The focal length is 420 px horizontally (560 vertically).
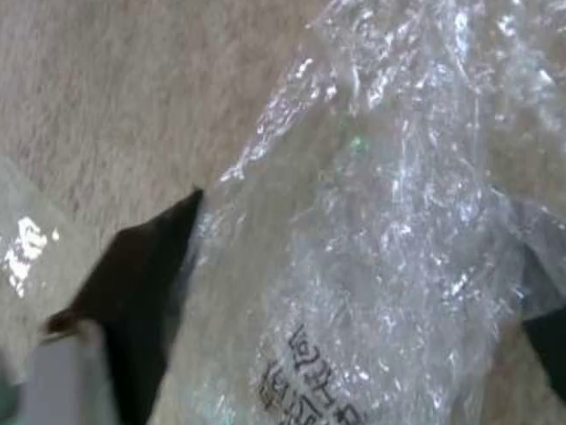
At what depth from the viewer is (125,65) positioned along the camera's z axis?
22.2 cm

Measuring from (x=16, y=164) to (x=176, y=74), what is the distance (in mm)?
127

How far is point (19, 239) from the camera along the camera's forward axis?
0.812 feet

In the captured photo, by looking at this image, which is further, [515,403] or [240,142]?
[240,142]

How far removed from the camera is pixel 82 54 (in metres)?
0.243

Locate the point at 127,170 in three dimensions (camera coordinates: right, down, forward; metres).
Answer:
(-0.074, -0.015, 0.208)

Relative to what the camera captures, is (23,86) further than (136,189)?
Yes

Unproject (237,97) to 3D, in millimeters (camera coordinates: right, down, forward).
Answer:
(-19, -36, 180)

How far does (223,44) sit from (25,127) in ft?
0.489

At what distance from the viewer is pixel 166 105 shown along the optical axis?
202mm

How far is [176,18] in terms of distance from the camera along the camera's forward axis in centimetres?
20.7

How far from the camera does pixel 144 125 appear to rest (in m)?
0.207

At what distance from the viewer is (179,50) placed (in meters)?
0.203

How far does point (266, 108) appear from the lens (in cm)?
16.9

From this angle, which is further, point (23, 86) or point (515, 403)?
point (23, 86)

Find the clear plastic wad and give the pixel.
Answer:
(412, 234)

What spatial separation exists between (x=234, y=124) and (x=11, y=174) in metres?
0.165

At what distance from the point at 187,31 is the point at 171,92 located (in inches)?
0.90
